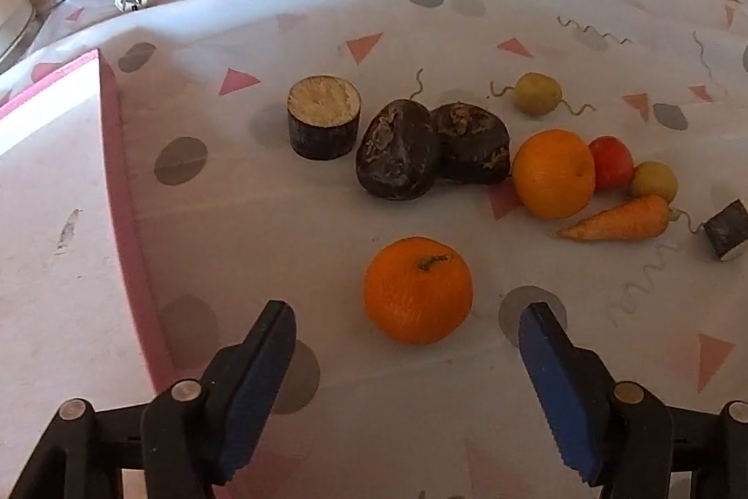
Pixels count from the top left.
Counting pixel columns from the left edge, does the small yellowish fruit at (654, 181) come before the middle column? Answer in JSON.
Answer:
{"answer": "no"}
If the red fruit at (610, 162) were stacked directly on top of the lone orange at (418, 289), which way would the red fruit at (610, 162) have to shift sideways in the image: left or right? Answer in JSON.
Answer:
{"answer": "left"}
With x growing to the right, is centre_x minus the carrot's x less than zero? Answer in JSON.
Answer:
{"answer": "yes"}
If sunlight bounced off a mirror at the carrot and landed on the lone orange at (418, 289), which way in the frame would the reflected light travel, right or left? Answer in JSON.
Answer:
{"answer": "left"}
